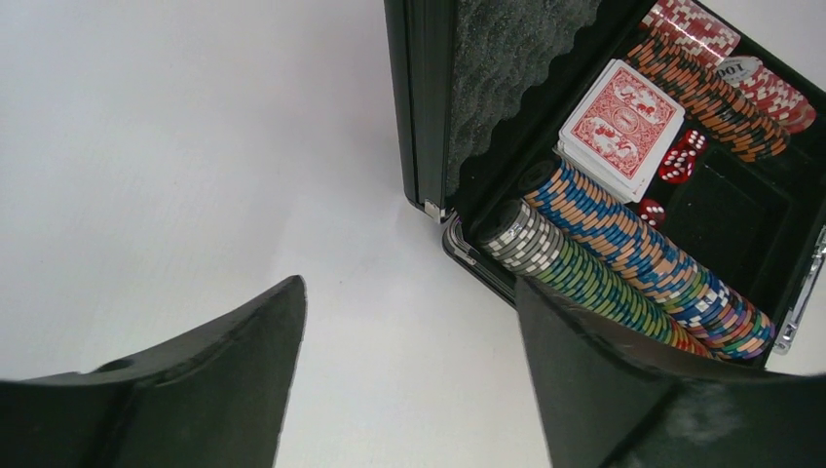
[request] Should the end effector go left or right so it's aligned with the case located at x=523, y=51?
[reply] right
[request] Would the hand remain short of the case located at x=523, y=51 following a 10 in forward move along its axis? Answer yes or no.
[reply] no
